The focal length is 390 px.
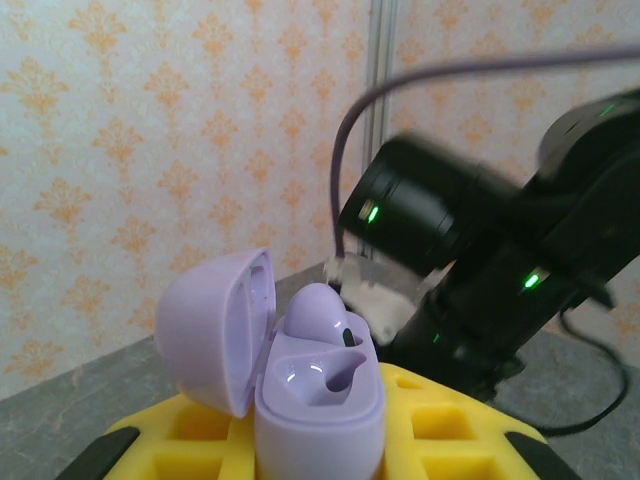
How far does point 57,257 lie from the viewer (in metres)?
0.466

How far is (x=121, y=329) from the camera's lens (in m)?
0.549

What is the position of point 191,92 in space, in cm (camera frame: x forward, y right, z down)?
(52.4, -16.6, -19.9)

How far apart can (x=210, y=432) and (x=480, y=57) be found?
0.714m

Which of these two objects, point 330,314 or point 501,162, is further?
point 501,162

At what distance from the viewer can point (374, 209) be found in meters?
0.205

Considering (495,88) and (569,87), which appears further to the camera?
(495,88)

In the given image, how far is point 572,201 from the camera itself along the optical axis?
16.5 cm

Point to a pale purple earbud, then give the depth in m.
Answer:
(316, 308), 0.079 m

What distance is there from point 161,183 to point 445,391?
0.526m

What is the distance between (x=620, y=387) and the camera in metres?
0.497

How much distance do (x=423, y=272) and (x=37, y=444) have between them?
44.8 cm

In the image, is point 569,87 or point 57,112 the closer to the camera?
point 57,112

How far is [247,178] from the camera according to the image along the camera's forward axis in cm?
63.1

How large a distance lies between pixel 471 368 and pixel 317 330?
6.68 inches

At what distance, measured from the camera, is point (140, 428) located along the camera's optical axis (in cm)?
6.2

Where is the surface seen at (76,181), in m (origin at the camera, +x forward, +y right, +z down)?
(0.458, -0.280, -0.070)

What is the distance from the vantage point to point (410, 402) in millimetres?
69
